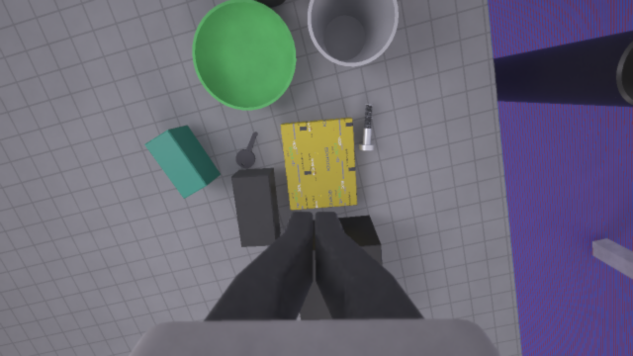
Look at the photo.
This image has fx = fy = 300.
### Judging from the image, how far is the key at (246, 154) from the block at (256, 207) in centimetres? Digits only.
7.0

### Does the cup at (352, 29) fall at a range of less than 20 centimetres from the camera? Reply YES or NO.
NO

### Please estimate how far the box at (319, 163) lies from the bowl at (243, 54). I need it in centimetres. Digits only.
15.7

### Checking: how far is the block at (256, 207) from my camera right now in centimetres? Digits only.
37.4

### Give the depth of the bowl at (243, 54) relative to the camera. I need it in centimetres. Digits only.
35.9

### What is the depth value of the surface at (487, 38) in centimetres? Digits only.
35.4

